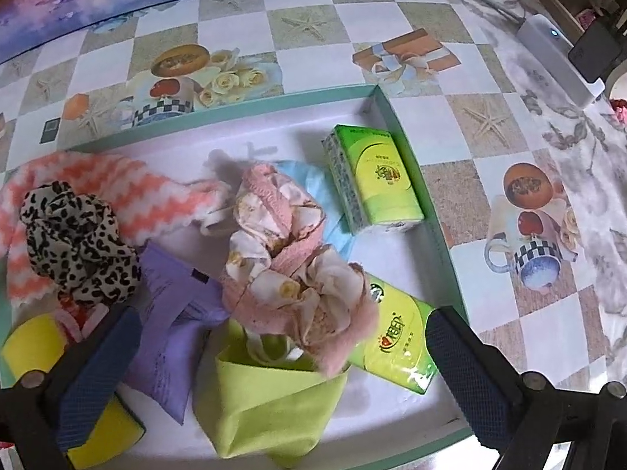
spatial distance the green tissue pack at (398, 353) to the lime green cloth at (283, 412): 6.9 centimetres.
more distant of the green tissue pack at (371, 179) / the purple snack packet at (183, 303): The green tissue pack.
